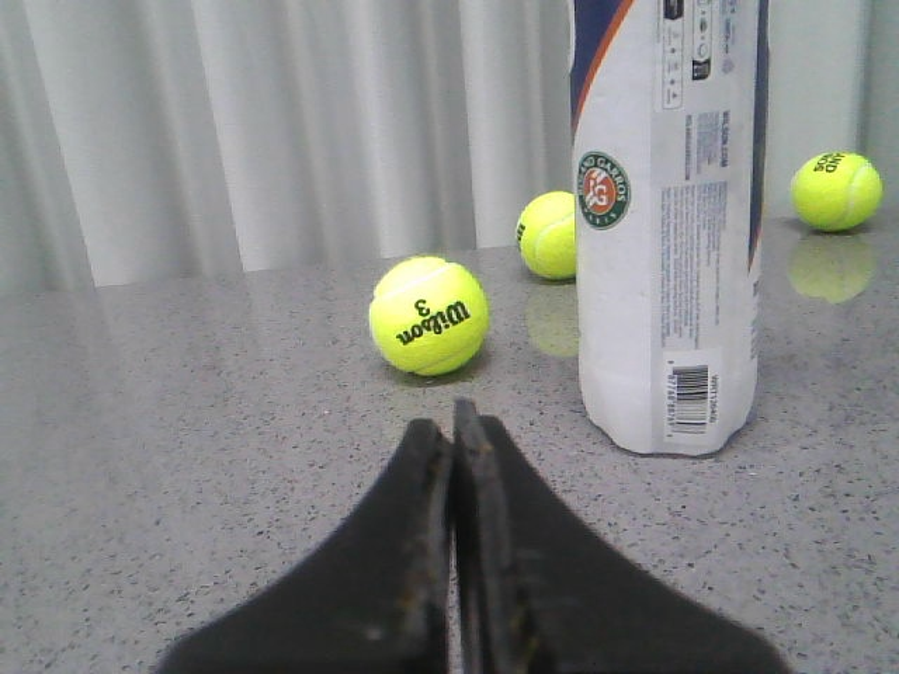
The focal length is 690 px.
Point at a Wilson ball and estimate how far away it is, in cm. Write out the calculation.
Pixel: (429, 316)
Edge pixels: (368, 315), (488, 315)
Size in pixels = 488 - 368 = 120 px
True size: about 6.7 cm
Depth = focal length * true size / size in pixels = 690 * 6.7 / 120 = 38.5 cm
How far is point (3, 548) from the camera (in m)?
0.283
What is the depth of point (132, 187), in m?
0.655
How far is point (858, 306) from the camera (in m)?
0.431
